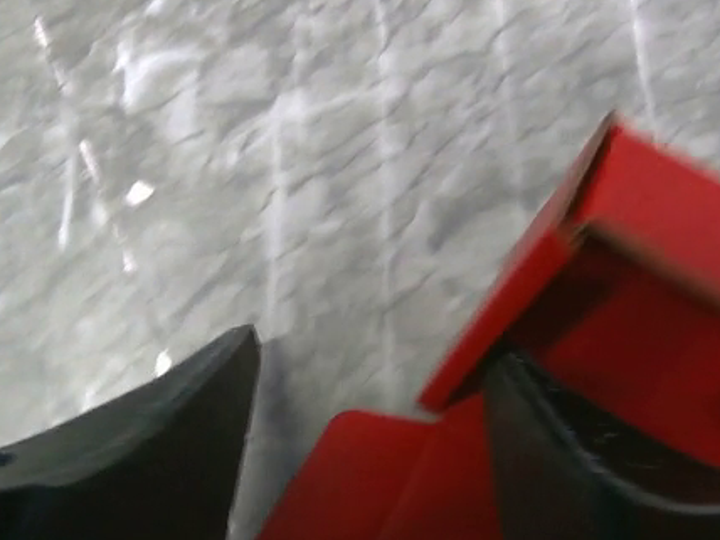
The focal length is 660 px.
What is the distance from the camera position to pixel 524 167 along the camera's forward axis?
17.4cm

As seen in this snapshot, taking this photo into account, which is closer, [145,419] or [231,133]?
[145,419]

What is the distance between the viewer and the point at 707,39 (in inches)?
7.21

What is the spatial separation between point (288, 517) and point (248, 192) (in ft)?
0.264

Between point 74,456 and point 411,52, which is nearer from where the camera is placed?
point 74,456

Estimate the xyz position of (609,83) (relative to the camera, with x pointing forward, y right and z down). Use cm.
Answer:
(18.0, 7.0, -5.2)

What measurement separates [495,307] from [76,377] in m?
0.107

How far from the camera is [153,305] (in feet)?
0.545

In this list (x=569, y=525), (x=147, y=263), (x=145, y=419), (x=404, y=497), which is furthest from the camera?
(x=147, y=263)

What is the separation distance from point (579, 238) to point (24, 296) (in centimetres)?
13.9

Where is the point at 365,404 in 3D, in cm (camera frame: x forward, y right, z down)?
(15.9, 0.2, 3.2)

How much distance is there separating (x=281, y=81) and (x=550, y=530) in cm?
13.8

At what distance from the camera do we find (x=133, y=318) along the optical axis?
165 mm

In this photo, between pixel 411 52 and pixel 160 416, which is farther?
pixel 411 52

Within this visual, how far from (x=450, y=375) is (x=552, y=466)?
58 mm

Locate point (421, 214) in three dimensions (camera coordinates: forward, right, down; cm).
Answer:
(17.1, 1.6, -1.4)

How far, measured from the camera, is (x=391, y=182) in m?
0.173

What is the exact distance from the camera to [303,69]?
182 millimetres

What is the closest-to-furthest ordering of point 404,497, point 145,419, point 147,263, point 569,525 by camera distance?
point 569,525, point 145,419, point 404,497, point 147,263

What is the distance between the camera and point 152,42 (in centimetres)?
18.5

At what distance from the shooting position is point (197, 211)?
0.565 feet

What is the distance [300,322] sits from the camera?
6.47 inches

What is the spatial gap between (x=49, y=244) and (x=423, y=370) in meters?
0.100
